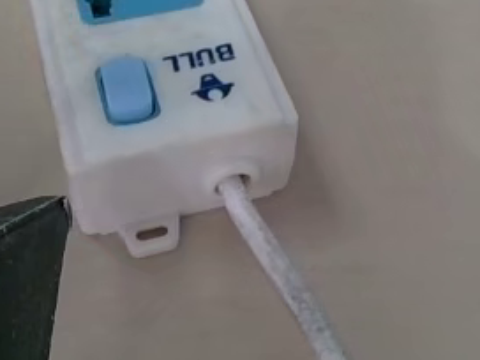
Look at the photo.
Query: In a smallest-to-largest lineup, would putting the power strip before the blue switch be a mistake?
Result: yes
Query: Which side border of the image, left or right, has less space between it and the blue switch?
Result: left
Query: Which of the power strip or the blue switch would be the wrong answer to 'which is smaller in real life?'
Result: the power strip
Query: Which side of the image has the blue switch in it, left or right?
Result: left
